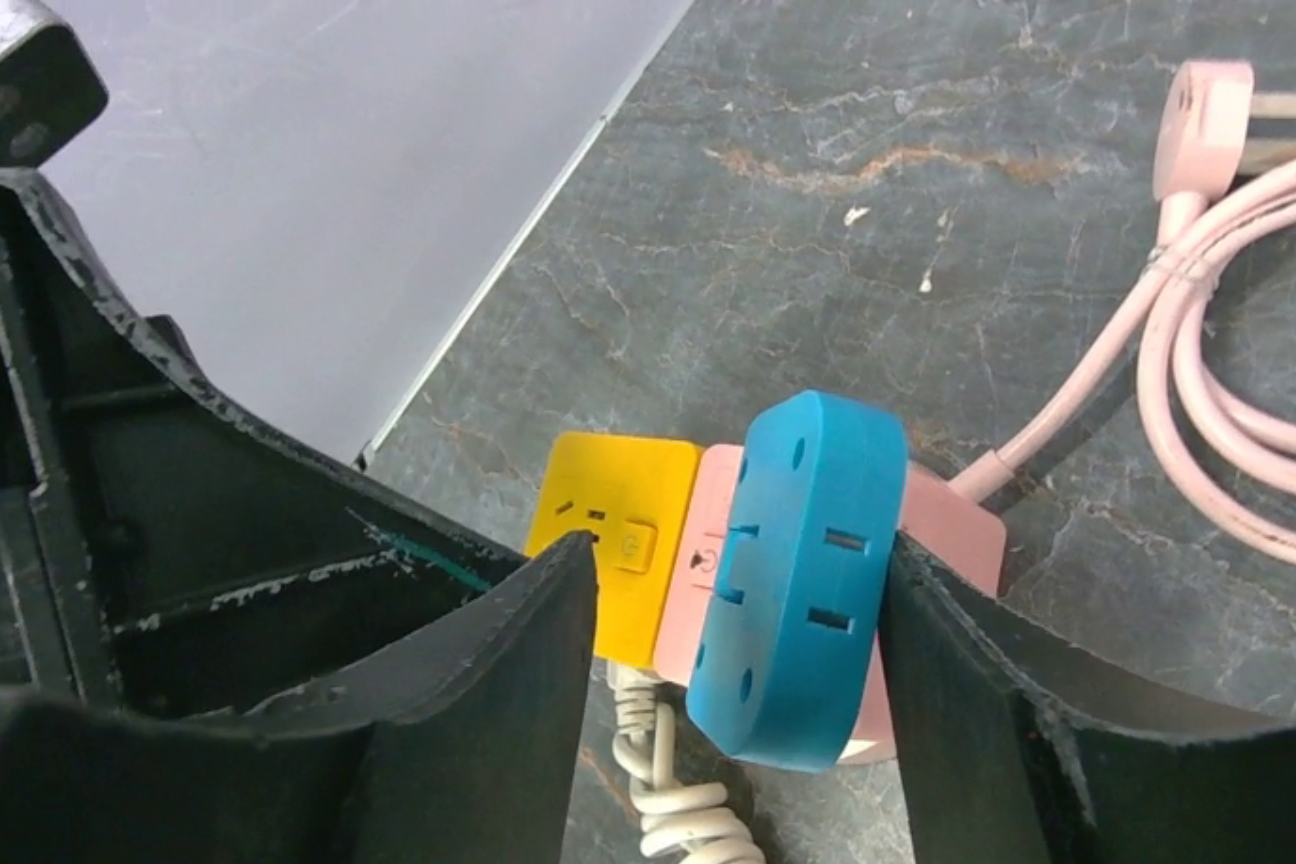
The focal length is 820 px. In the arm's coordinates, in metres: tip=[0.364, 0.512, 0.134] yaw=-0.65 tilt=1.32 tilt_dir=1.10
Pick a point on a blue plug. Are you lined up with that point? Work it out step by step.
Blue plug: pixel (810, 528)
Going straight down, the gripper lands at: (735, 545)
Gap right in the image ≈ 0.022 m
Gap up in the image ≈ -0.003 m
Image right, in the arm's axes = (cos(yaw), sin(yaw)) = (cos(-0.65), sin(-0.65)) = (0.796, -0.605)
Image up, in the arm's axes = (-sin(yaw), cos(yaw)) = (0.605, 0.796)
Move = gap right × image right + gap up × image up = 0.022 × (0.796, -0.605) + (-0.003) × (0.605, 0.796) = (0.016, -0.016) m
Target = tip + move = (0.364, 0.512) + (0.016, -0.016) = (0.380, 0.496) m
Length of the move = √(0.016² + (-0.016)²) = 0.023 m
Lined up (within 0.02 m)? 0.023 ≥ 0.02, so no
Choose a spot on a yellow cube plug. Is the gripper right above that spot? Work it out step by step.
Yellow cube plug: pixel (616, 479)
Going straight down, the gripper lands at: (735, 545)
Gap right in the image ≈ -0.062 m
Gap up in the image ≈ 0.036 m
Image right, in the arm's axes = (cos(yaw), sin(yaw)) = (cos(-0.65), sin(-0.65)) = (0.796, -0.605)
Image up, in the arm's axes = (-sin(yaw), cos(yaw)) = (0.605, 0.796)
Move = gap right × image right + gap up × image up = -0.062 × (0.796, -0.605) + 0.036 × (0.605, 0.796) = (-0.028, 0.066) m
Target = tip + move = (0.364, 0.512) + (-0.028, 0.066) = (0.336, 0.578) m
Length of the move = √((-0.028)² + 0.066²) = 0.072 m
Lined up (within 0.02 m)? 0.072 ≥ 0.02, so no
